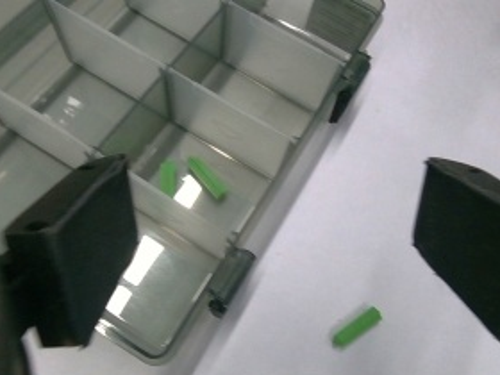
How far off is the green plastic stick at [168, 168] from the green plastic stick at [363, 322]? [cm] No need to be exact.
12 cm
